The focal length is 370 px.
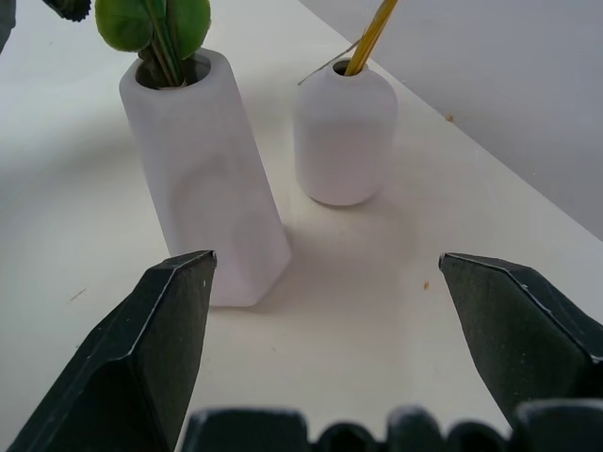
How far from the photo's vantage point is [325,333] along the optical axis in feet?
0.740

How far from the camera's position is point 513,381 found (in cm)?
7.2

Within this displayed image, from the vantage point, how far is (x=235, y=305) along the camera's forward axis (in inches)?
9.17

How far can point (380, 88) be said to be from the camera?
0.234 metres

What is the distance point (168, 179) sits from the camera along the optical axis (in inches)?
6.26

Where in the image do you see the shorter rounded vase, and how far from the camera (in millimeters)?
(344, 132), 236 millimeters

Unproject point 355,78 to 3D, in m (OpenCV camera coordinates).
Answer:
(0.036, -0.091, 0.227)

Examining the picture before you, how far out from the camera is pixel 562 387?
0.198 ft

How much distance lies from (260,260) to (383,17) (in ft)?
0.486

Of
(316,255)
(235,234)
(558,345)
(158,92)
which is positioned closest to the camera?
(558,345)

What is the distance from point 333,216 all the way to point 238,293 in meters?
0.098

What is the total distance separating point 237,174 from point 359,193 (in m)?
0.129

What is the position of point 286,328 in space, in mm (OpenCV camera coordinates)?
(-6, 63, 228)

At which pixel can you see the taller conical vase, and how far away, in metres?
[209,180], 0.163 metres

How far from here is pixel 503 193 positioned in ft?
0.980

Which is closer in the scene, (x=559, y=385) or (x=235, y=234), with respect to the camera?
(x=559, y=385)

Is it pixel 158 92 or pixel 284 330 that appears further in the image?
pixel 284 330

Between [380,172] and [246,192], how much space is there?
0.131 m

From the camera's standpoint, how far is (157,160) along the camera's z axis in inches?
6.04
